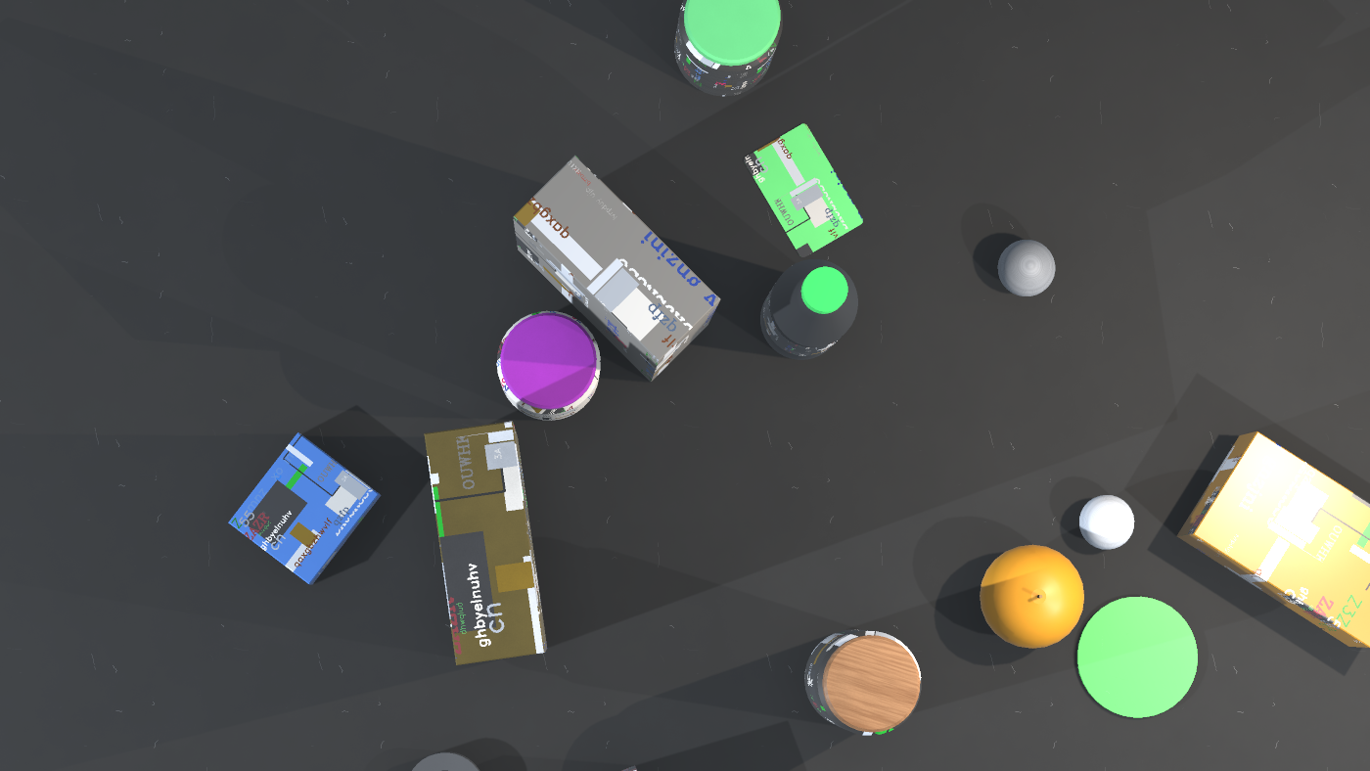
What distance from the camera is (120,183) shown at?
2.395m

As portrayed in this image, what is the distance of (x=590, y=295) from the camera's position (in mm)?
2206

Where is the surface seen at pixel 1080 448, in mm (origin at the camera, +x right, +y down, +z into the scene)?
(291, 46, 2406)

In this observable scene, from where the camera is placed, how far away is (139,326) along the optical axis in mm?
2388

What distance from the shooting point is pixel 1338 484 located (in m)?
2.346

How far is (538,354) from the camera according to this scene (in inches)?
90.30

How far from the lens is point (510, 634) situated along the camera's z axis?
2.167 m

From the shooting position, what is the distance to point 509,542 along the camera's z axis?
7.123 ft

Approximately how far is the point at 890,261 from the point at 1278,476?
12.66 inches

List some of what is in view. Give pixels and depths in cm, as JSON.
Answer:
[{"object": "jar", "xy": [549, 365], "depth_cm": 229.3}, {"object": "box", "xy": [304, 509], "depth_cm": 235.6}]

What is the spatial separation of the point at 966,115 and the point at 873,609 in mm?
370

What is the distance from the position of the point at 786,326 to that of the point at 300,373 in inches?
14.79

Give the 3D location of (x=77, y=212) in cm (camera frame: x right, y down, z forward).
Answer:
(-44.4, -12.6, 239.2)

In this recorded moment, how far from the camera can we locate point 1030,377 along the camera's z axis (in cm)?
240.9

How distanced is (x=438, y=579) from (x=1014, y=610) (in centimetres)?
41.7

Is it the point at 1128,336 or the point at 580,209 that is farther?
the point at 1128,336

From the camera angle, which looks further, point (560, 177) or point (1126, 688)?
point (1126, 688)
